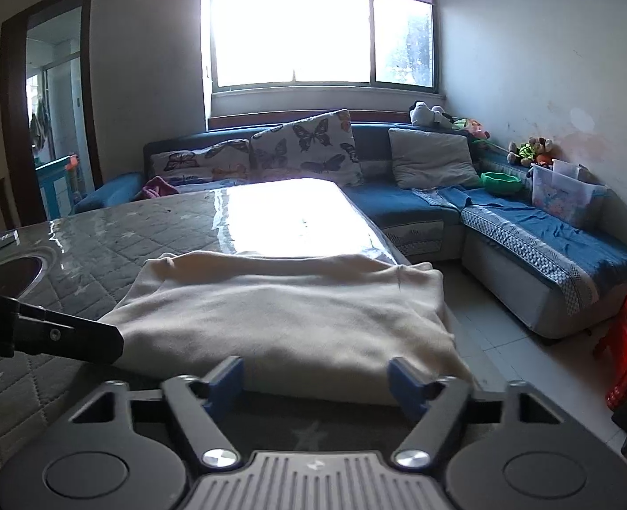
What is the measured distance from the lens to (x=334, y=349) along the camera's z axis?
0.610 ft

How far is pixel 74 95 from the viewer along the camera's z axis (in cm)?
300.2

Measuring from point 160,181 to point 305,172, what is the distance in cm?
82.4

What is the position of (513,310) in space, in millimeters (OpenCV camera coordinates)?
(896, 232, 1265)

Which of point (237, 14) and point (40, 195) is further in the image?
point (237, 14)

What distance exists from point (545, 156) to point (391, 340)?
209.3 centimetres

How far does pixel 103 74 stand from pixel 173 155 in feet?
2.759

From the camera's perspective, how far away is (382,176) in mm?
2077

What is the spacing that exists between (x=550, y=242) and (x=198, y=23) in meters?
2.296

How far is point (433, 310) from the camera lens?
21.9cm

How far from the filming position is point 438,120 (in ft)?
6.892

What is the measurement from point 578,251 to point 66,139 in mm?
4977

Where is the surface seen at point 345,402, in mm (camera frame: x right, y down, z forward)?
(19, 88, 184)

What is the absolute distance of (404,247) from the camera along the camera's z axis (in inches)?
62.34

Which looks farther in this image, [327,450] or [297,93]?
[297,93]

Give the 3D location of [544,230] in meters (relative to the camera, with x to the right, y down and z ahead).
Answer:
(1.068, -0.138, 1.255)

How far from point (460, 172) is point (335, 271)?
1960 mm

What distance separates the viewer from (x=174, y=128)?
1888 millimetres

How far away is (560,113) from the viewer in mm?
1463

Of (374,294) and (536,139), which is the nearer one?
(374,294)

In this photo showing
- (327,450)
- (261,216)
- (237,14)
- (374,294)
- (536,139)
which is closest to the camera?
(327,450)

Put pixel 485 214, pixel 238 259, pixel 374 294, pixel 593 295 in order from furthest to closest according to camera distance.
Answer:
pixel 485 214
pixel 593 295
pixel 238 259
pixel 374 294

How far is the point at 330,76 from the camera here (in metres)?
2.603
